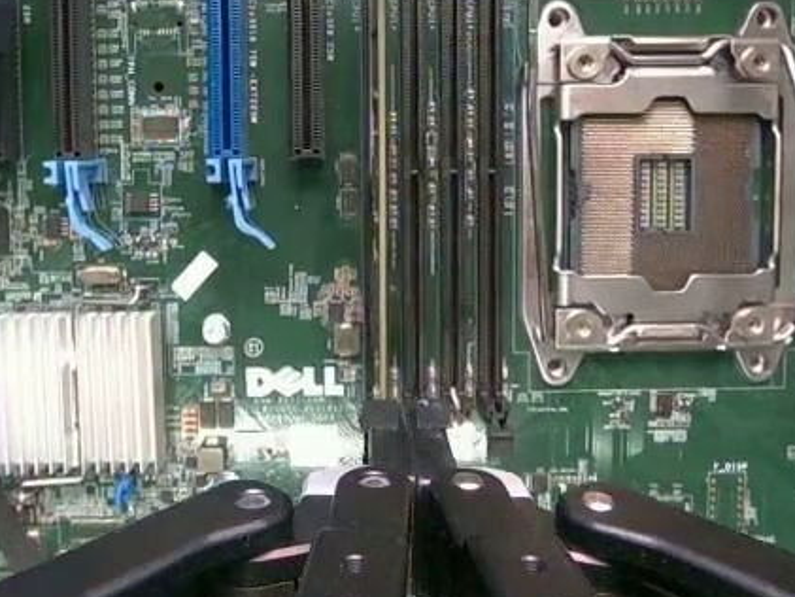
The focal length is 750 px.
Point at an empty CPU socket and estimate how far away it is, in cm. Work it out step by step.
Position in the image: (667, 191)
Endpoints: (662, 36), (662, 350)
Size in pixels = 350 - 36 = 314 px
Actual size: about 8.3 cm
Depth = focal length * actual size / size in pixels = 750 * 8.3 / 314 = 19.8 cm
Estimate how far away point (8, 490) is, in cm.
20.4
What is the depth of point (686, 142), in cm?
19.8
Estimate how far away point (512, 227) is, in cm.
20.0
